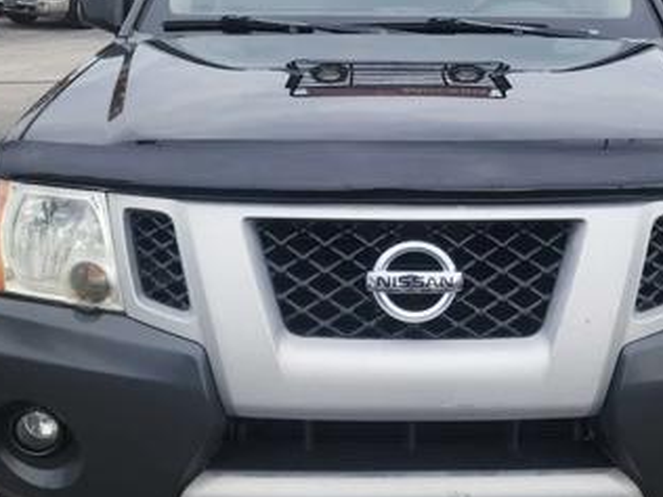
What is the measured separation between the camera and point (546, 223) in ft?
5.55

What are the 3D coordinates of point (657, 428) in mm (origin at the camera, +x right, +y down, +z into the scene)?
(598, 331, 1673)

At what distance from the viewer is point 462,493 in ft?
5.57

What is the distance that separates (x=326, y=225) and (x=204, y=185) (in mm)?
229

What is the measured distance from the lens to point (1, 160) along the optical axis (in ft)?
6.18

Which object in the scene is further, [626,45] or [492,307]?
[626,45]

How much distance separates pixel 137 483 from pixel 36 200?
57 centimetres

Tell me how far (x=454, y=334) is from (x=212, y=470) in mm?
511

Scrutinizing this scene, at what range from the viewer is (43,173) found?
181cm

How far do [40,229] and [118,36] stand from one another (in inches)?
44.9

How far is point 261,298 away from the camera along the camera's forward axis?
1.67 meters

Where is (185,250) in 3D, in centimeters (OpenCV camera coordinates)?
(-26, 0, 170)

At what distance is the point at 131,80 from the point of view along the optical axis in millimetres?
2213

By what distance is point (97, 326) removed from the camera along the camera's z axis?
69.2 inches

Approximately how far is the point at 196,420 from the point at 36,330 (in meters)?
0.35

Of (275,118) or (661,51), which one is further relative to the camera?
(661,51)

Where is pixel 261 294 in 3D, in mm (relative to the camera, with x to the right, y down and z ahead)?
(-123, 82, 1675)

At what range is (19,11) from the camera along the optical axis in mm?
16585

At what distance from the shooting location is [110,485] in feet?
5.91

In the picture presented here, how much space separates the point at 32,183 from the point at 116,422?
19.2 inches

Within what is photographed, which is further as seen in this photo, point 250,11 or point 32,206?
point 250,11
